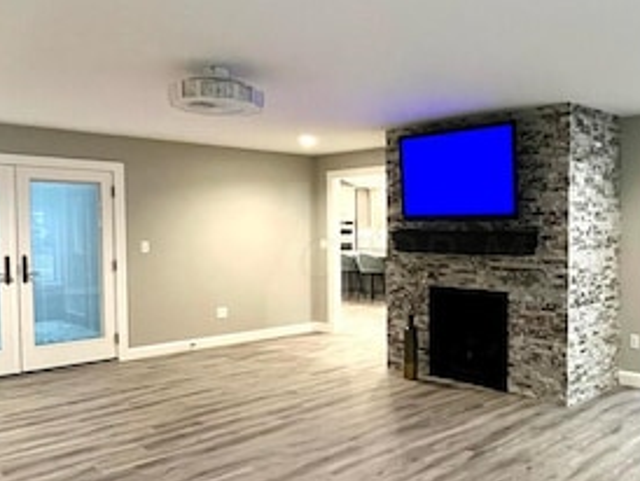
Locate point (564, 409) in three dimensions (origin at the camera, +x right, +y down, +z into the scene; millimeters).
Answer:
(1953, 1348, 4809)

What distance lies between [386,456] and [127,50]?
2.88 m

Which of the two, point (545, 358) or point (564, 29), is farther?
point (545, 358)

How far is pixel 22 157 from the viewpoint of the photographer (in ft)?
22.8

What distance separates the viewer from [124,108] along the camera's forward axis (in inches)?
232

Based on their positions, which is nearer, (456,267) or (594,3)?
(594,3)

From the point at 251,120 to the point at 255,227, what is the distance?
2.51m

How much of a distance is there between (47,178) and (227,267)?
218cm

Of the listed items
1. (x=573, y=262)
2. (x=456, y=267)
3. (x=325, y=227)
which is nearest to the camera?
(x=573, y=262)

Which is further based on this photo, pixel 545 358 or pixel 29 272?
pixel 29 272

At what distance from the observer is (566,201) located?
489cm

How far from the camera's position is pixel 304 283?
9057mm

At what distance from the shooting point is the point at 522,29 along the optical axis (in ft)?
10.5

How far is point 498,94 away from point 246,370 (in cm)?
383

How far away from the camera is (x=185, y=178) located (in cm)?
798

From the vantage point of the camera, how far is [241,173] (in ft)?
27.5

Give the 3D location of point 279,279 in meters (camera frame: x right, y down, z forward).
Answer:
(-0.45, 0.52, 8.77)

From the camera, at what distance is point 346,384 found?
19.8 ft

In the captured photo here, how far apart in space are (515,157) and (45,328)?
16.7 feet

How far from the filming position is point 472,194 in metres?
5.47

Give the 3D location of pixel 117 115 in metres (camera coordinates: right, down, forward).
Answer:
(-1.71, -1.11, 6.26)

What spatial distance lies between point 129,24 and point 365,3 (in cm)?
125

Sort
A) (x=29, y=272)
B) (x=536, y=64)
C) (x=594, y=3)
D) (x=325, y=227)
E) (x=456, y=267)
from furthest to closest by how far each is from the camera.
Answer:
(x=325, y=227) > (x=29, y=272) > (x=456, y=267) > (x=536, y=64) > (x=594, y=3)
